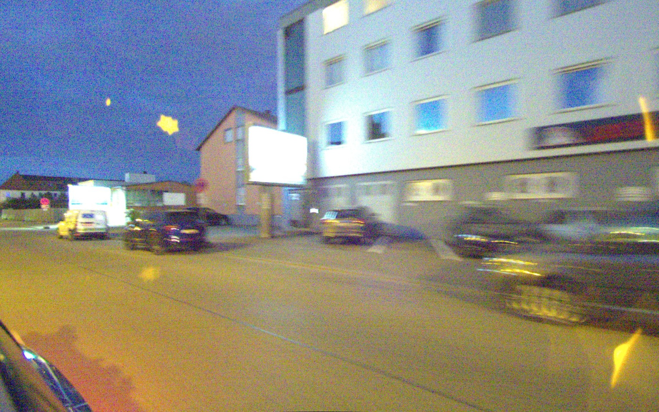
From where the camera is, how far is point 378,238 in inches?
595

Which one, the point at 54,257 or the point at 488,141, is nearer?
the point at 54,257

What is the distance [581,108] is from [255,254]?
12.0 meters

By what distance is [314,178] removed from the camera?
64.9 feet

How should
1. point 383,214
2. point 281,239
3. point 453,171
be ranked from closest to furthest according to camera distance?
1. point 453,171
2. point 281,239
3. point 383,214

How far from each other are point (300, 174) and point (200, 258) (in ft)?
28.2

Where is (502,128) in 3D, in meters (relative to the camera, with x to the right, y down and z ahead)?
(6.80, -2.85, 13.09)

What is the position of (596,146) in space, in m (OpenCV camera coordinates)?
(8.95, -1.87, 11.28)

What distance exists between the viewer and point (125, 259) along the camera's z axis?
1073 cm

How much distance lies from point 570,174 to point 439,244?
509 cm

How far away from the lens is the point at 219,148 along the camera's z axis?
1318 inches

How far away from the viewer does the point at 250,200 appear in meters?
30.2

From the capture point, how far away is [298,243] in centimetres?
1396

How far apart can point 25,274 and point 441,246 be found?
1172 cm

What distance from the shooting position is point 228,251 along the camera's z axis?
13.0m

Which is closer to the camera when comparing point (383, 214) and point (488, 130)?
point (488, 130)

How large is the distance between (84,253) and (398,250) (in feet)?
36.6

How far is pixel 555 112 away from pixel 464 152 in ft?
10.8

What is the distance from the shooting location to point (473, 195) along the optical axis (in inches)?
552

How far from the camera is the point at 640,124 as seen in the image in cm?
1051

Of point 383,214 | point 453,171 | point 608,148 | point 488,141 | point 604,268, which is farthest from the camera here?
point 383,214

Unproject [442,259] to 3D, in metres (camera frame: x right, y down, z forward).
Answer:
(3.29, 1.47, 9.54)

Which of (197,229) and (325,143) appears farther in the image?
(325,143)
